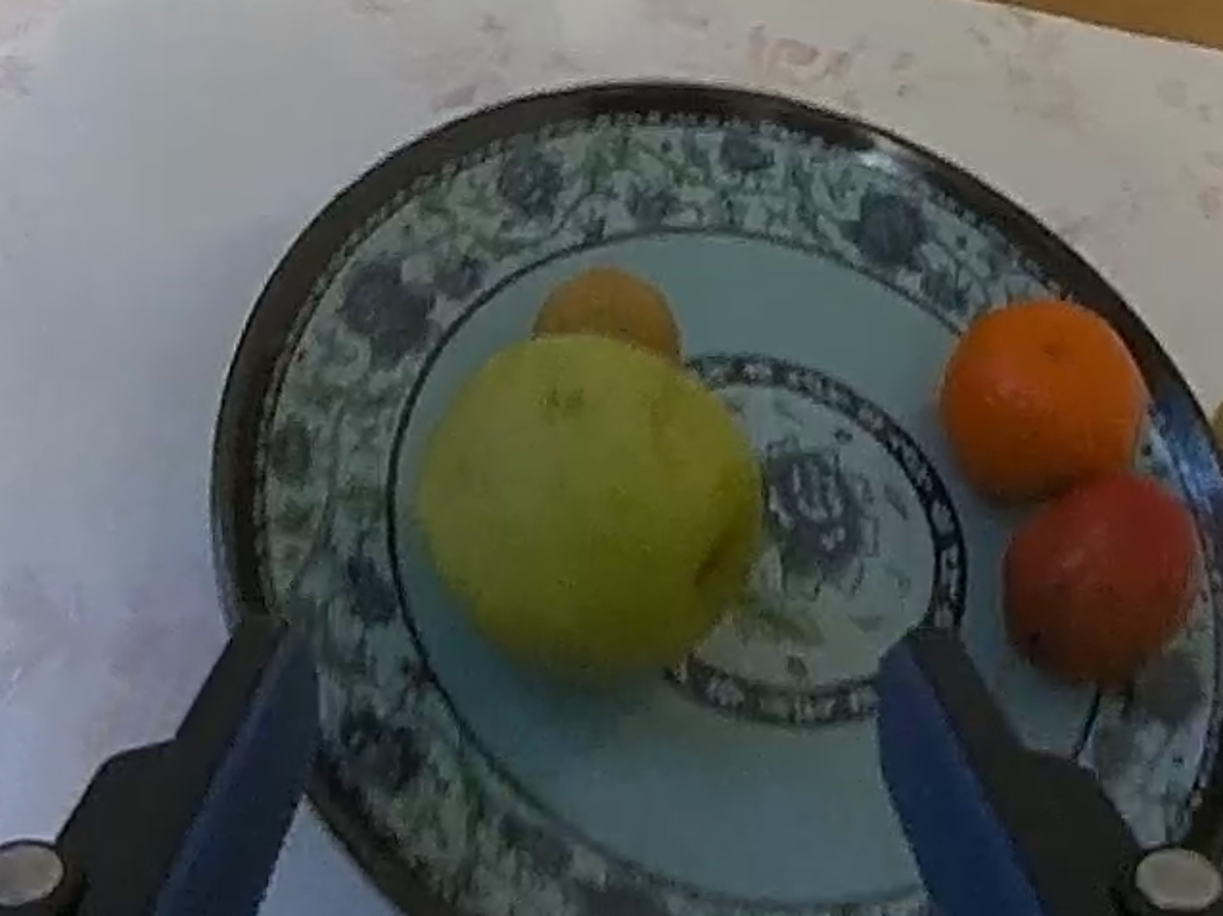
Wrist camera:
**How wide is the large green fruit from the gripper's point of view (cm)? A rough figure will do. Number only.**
4

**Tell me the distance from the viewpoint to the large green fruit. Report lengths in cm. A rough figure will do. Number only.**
14

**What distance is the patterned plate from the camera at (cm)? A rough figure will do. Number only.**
15

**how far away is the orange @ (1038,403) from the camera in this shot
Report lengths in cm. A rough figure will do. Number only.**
18

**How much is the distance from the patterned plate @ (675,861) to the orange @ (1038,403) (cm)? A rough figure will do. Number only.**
9

